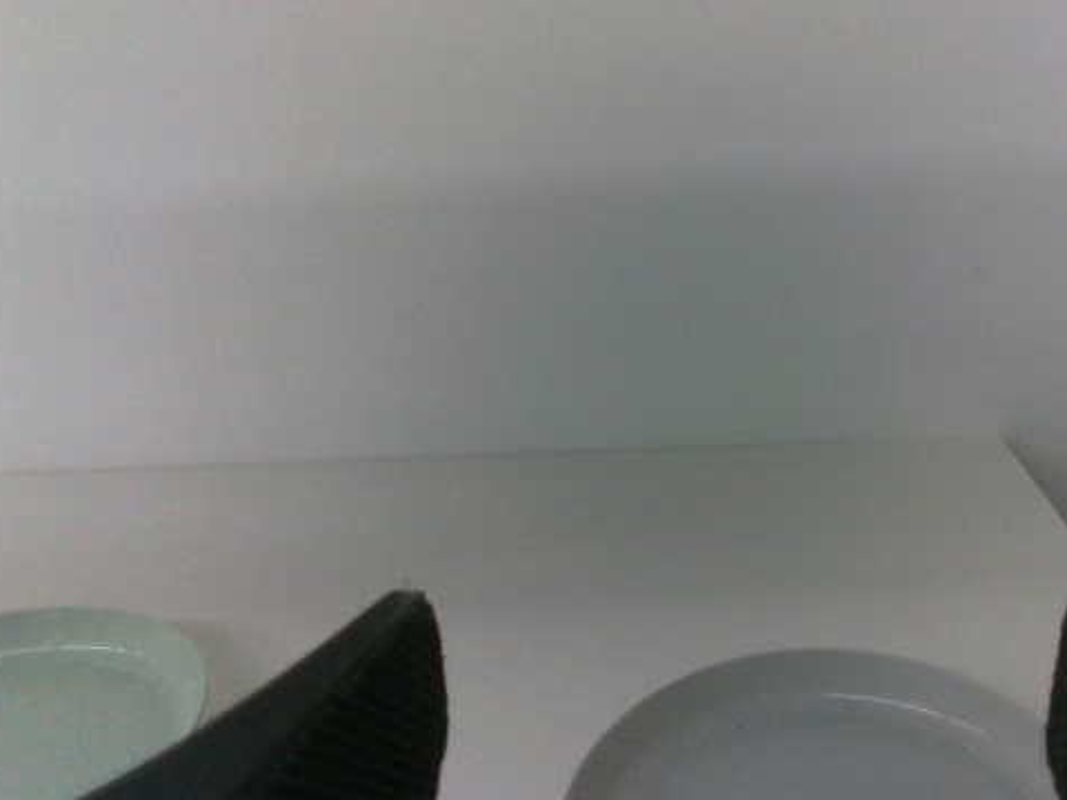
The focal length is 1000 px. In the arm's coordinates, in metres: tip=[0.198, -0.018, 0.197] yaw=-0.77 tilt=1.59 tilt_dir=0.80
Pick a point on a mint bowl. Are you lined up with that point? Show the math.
Mint bowl: at (85, 690)
Going straight down, the gripper lands: below the image
Gap right in the image ≈ -0.275 m
Gap up in the image ≈ 0.264 m
Image right, in the arm's axes = (cos(yaw), sin(yaw)) = (cos(-0.77), sin(-0.77)) = (0.718, -0.696)
Image up, in the arm's axes = (-sin(yaw), cos(yaw)) = (0.696, 0.718)
Move = gap right × image right + gap up × image up = -0.275 × (0.718, -0.696) + 0.264 × (0.696, 0.718) = (-0.014, 0.381) m
Target = tip + move = (0.198, -0.018) + (-0.014, 0.381) = (0.184, 0.363) m
Distance to move = √((-0.014)² + 0.381²) = 0.381 m
Lined up (within 0.02 m)? 0.381 ≥ 0.02, so no
